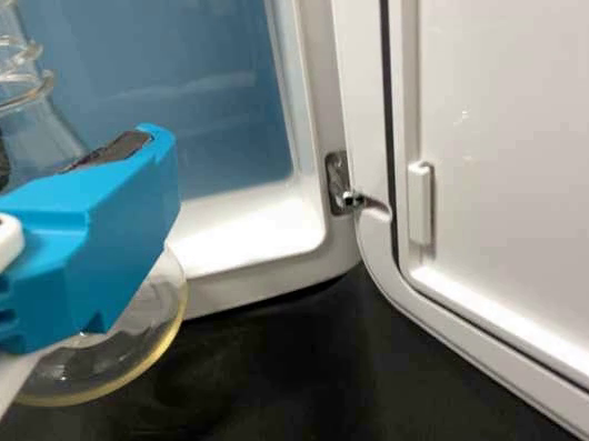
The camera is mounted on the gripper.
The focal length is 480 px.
Estimate the distance from the camera to the spot at (187,317). (Unit: centimeters) Answer in JSON.
Answer:
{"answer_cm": 25.9}
is the spot at (310,83) nearer to camera compared to the spot at (448,50)
Answer in JSON.
Answer:
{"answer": false}
Please determine whether the spot at (340,176) is closer to the camera than the spot at (542,98). Answer in JSON.
Answer:
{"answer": false}
Which object lies further away from the lens, the spot at (245,378) or the spot at (572,197)? Answer in JSON.
Answer:
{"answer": "spot at (245,378)"}
Calculate the distance from the spot at (572,197) to the spot at (340,176). (Unit: centimeters) Answer in JSON.
Answer:
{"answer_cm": 10.5}
